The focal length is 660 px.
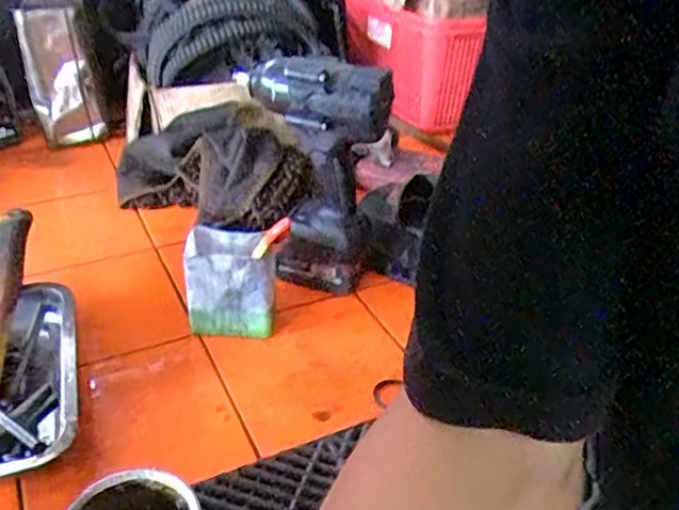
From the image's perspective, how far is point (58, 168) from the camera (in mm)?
1090

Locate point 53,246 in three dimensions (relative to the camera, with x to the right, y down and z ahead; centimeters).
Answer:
(-44.5, -1.2, 103.3)

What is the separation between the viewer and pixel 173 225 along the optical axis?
95.6cm

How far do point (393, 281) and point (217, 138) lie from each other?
0.37 meters

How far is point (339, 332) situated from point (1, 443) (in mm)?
365

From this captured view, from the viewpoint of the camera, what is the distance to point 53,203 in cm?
101.9

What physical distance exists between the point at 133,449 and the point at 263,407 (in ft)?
0.42

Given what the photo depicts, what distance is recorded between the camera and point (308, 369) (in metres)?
0.72

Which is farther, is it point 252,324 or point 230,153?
point 230,153

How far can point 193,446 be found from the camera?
627 mm

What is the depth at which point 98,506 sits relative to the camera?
1.704ft

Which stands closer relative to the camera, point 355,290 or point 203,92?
point 355,290

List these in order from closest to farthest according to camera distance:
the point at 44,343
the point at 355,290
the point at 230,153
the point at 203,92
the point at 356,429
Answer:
the point at 356,429 < the point at 44,343 < the point at 355,290 < the point at 230,153 < the point at 203,92

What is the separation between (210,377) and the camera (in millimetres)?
714

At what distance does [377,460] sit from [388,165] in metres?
0.84

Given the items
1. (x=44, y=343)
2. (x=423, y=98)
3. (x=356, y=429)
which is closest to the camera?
(x=356, y=429)

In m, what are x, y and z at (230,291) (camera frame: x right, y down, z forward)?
(-0.119, 0.040, 0.727)

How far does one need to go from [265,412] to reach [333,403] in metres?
0.07

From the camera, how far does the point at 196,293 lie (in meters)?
0.72

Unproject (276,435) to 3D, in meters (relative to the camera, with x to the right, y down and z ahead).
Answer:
(-0.060, 0.174, 0.638)

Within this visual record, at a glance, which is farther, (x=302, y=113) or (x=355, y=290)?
(x=355, y=290)

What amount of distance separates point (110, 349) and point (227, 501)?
0.26 m

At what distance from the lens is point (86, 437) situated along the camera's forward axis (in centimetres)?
62.5
